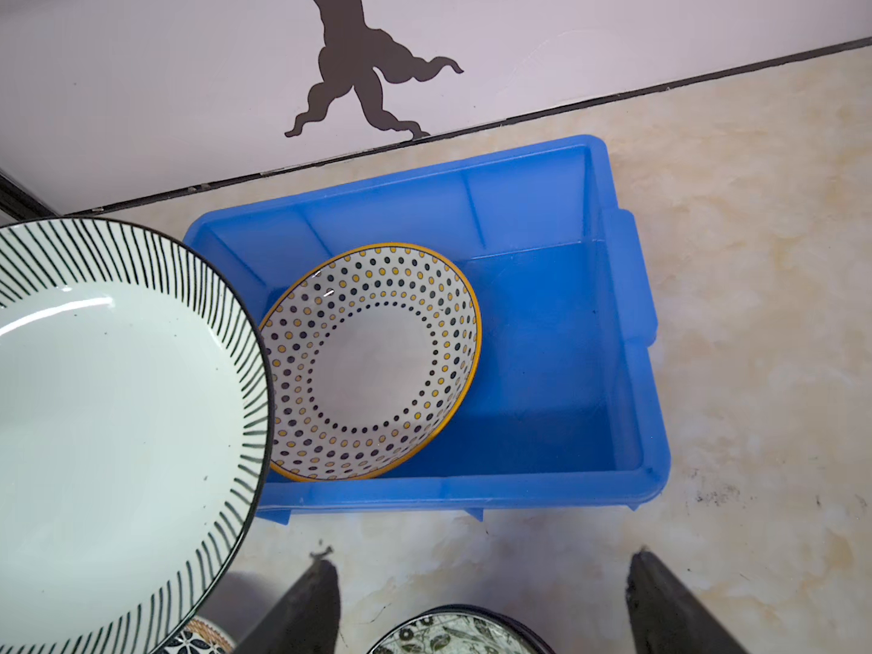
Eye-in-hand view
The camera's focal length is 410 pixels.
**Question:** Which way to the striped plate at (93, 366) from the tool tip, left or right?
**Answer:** left

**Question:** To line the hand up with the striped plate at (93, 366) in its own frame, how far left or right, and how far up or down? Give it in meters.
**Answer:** left by 0.206 m; down by 0.021 m

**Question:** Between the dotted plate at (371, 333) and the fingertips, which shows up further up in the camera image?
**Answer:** the dotted plate at (371, 333)

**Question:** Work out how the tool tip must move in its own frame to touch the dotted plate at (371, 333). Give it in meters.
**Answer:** left by 0.095 m; down by 0.069 m; forward by 0.270 m

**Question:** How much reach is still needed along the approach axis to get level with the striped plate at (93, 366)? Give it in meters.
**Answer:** 0.131 m

